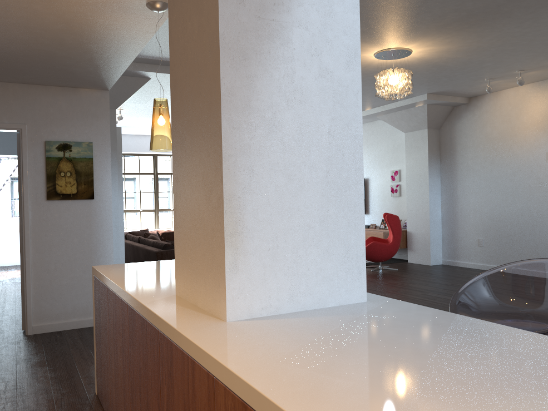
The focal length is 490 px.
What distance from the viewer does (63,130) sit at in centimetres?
506

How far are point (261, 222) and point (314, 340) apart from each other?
479 millimetres

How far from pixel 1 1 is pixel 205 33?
188cm

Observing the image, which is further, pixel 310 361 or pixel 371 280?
pixel 371 280

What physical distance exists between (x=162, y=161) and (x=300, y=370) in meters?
12.1

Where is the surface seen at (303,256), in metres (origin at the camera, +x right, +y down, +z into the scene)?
(0.11, 0.19, 1.83)

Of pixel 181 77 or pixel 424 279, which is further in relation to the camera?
pixel 424 279

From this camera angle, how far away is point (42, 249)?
196 inches

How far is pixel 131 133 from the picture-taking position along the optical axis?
38.8 ft

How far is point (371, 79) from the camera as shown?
7139 millimetres

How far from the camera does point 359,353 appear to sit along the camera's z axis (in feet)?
4.27

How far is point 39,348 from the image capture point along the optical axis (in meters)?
4.41

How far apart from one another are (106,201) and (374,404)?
4.74 meters

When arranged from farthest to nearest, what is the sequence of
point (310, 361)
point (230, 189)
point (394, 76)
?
point (394, 76) > point (230, 189) > point (310, 361)

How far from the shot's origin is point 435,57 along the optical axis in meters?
6.07

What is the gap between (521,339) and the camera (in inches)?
55.1

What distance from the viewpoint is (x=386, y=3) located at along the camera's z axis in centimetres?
435

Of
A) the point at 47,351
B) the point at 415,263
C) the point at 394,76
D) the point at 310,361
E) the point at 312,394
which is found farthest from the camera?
the point at 415,263

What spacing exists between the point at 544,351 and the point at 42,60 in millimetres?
4210

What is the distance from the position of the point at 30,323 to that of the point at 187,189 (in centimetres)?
375

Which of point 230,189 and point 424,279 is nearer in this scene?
point 230,189

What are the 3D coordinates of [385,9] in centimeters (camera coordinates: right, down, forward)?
(102, -179, 449)

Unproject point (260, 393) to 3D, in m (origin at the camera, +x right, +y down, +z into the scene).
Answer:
(-0.03, 0.40, 1.06)
